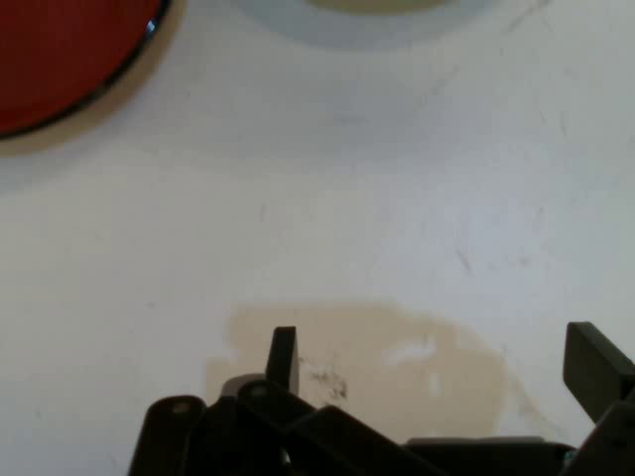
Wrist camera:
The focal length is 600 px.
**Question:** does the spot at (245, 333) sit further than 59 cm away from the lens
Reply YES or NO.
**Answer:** NO

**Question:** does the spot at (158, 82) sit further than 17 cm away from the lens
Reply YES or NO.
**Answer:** YES

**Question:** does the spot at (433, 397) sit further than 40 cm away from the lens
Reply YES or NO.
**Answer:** NO

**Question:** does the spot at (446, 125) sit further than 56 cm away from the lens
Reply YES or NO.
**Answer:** NO

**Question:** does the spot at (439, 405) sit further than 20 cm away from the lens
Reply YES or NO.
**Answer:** YES

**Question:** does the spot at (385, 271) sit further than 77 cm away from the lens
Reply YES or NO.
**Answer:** NO

